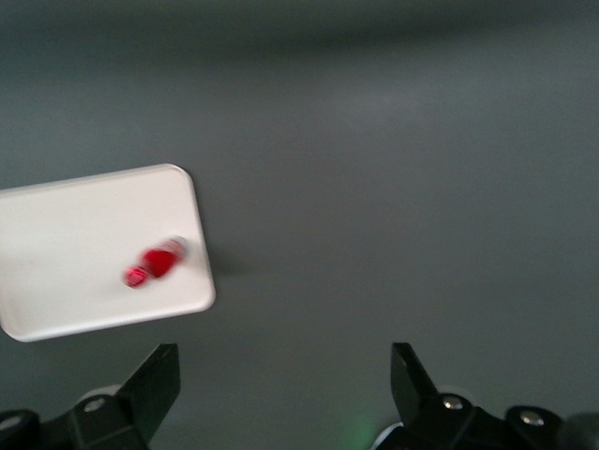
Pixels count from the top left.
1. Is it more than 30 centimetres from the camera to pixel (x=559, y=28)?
Yes.
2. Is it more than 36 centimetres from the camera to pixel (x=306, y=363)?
Yes.
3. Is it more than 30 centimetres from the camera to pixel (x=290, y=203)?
Yes.
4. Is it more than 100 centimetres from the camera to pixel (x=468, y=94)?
No.
